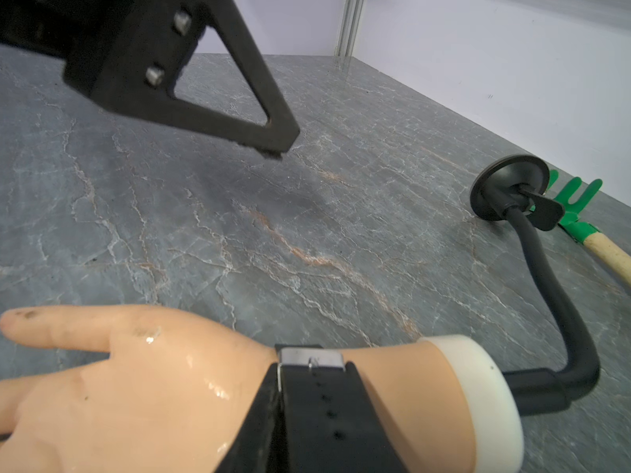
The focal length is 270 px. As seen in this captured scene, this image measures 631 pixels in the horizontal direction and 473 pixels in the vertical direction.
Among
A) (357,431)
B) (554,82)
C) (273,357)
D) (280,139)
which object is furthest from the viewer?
(554,82)

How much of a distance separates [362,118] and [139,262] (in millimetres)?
351

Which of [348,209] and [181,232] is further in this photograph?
[348,209]

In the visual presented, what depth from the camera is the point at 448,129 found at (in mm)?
436

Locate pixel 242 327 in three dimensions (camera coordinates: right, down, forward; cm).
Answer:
(-4.4, 5.0, 15.8)

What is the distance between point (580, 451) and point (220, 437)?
185 millimetres

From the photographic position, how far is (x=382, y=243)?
8.95 inches

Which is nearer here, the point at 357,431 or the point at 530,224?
the point at 357,431

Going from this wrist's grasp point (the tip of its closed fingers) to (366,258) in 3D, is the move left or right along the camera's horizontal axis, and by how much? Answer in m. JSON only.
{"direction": "right", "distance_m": 0.043}

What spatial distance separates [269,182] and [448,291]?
7.03 inches

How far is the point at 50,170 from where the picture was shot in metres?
0.217

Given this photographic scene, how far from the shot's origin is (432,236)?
24.4cm

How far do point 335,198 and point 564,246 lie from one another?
232mm

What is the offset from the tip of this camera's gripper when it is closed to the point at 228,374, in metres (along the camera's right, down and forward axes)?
(-0.029, -0.002, -0.002)

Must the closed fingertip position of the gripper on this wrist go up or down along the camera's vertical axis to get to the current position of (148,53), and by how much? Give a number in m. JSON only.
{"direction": "up", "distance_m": 0.109}

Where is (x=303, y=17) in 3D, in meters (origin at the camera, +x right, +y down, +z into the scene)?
(-0.029, -0.463, 0.587)

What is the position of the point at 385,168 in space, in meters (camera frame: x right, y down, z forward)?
(0.083, -0.075, 0.313)

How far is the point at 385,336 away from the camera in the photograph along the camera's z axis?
17.0 cm

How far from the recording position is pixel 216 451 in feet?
0.286

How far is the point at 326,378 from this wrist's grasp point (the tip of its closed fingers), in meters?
0.020

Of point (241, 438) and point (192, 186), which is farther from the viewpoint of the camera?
point (192, 186)

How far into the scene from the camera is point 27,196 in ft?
0.637

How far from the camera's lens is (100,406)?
0.097 metres

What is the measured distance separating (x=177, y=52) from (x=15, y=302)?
0.160 metres

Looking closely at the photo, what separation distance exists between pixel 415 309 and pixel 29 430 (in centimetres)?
19.8

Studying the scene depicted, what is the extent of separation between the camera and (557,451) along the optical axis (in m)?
0.144

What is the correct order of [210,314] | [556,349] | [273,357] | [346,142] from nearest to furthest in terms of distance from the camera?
1. [273,357]
2. [210,314]
3. [556,349]
4. [346,142]
